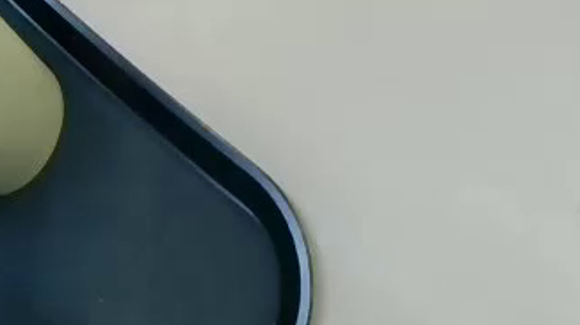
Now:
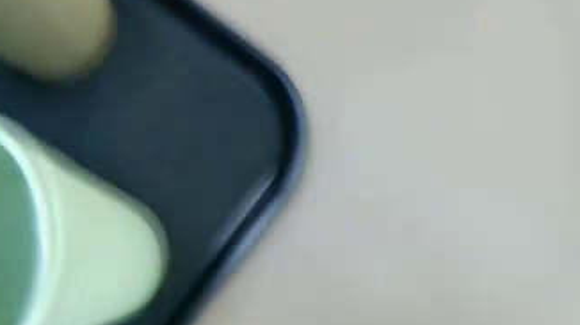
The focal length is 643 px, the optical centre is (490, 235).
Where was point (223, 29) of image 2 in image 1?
[196, 127]
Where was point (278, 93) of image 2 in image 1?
[271, 217]
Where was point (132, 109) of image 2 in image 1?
[85, 234]
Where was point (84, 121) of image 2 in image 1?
[29, 248]
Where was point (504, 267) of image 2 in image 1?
out of view
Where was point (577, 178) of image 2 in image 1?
out of view
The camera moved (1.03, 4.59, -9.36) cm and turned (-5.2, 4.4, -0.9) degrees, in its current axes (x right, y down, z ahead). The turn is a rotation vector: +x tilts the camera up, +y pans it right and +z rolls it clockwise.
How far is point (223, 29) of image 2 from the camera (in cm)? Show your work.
Same point in image 1: (196, 127)
Lens distortion: too large to triangulate
Depth by eye ~ 31.4 cm
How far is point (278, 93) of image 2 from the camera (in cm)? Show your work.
Same point in image 1: (271, 217)
Lens distortion: too large to triangulate
Depth by eye ~ 32.3 cm
